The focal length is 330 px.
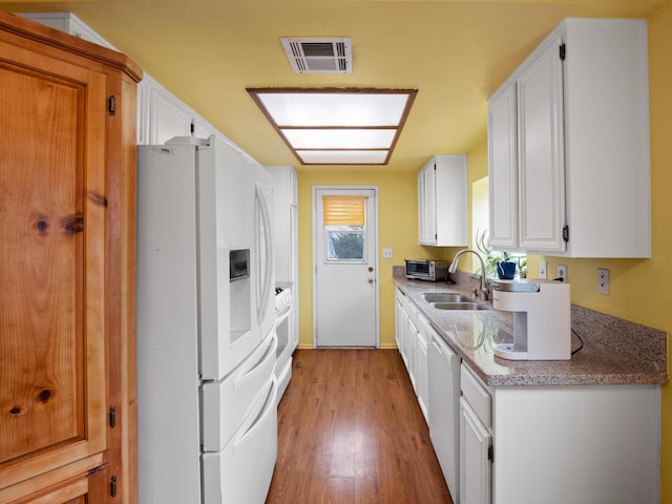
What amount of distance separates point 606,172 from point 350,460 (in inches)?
81.4

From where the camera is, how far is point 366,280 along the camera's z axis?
434 centimetres

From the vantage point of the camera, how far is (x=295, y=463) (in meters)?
2.08

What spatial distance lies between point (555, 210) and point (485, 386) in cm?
78

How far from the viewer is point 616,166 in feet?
4.22

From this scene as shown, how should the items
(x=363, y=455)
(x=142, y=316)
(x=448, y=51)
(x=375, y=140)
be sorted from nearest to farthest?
(x=142, y=316), (x=448, y=51), (x=363, y=455), (x=375, y=140)

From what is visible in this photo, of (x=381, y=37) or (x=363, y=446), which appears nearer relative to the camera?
(x=381, y=37)

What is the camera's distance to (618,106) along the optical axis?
128cm

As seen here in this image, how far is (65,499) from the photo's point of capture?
96cm

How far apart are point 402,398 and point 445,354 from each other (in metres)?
1.42

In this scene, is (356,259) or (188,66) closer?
(188,66)

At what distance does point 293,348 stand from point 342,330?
77 cm

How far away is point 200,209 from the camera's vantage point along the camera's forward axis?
3.93 feet

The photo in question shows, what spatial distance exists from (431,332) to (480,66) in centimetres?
149

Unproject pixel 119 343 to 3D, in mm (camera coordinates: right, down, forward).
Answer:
(-699, 296, 1062)

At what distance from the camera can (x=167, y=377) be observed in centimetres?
121

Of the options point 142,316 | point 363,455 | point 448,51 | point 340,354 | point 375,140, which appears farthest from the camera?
point 340,354

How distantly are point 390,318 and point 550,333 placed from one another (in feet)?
9.99

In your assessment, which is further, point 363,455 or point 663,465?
point 363,455

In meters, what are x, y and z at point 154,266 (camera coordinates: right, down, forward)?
(-0.65, 0.05, 1.19)

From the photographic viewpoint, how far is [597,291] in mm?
1544

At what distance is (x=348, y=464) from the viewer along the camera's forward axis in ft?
6.77

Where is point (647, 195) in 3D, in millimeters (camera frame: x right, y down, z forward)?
(1198, -216, 1269)
